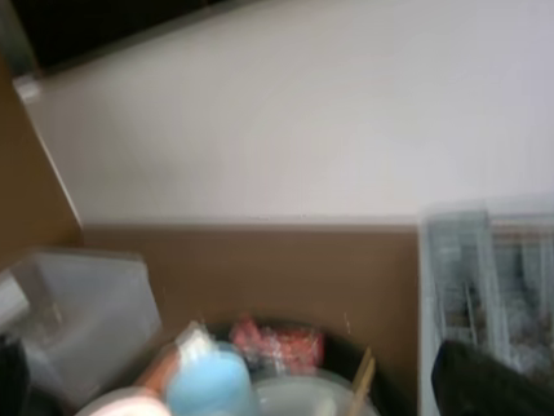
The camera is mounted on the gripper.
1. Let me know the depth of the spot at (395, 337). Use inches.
19 in
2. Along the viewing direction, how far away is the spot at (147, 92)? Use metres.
0.80 m
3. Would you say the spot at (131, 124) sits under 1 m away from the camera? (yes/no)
yes
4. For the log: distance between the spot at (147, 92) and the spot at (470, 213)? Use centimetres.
61 cm
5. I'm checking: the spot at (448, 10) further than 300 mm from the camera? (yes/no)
yes
